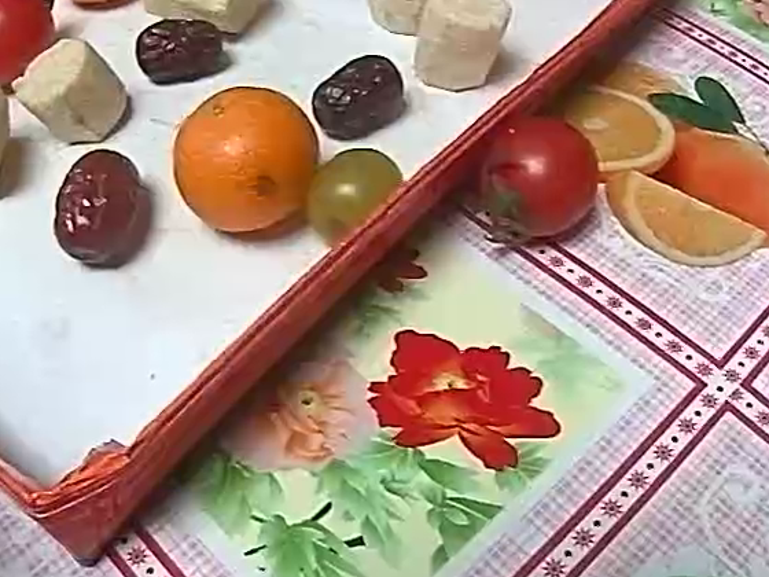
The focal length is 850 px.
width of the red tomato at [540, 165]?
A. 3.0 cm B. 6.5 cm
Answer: A.
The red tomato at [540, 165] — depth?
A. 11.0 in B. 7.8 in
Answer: B.
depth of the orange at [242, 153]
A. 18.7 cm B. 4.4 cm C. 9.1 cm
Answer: A.
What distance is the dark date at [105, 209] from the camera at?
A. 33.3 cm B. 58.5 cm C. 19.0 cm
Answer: C.
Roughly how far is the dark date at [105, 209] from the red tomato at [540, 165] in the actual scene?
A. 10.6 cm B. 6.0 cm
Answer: A.
